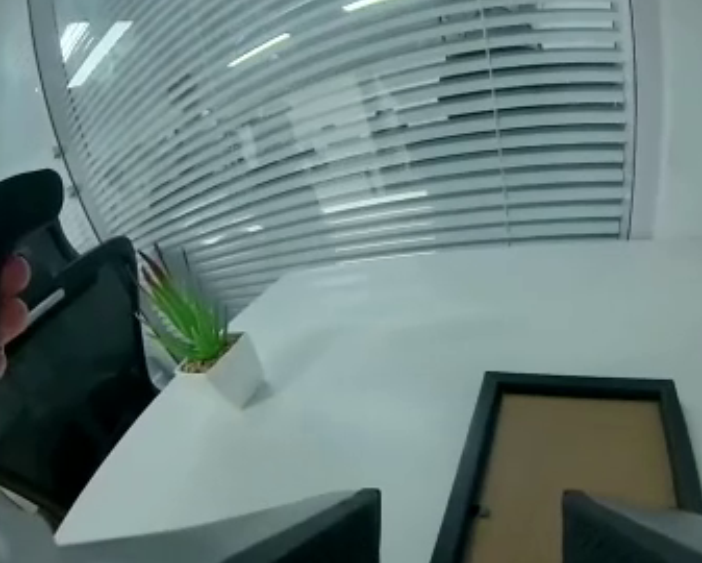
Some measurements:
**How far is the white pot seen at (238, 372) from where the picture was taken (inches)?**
Close to 10 in.

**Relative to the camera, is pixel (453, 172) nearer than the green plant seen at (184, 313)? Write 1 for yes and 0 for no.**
0

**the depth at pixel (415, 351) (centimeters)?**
The camera is 24 cm from pixel (415, 351).

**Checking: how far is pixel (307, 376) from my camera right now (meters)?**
Approximately 0.26 m.

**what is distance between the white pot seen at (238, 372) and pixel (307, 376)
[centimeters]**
It's about 5 cm.

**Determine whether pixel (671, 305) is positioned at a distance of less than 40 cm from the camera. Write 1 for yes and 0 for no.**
1

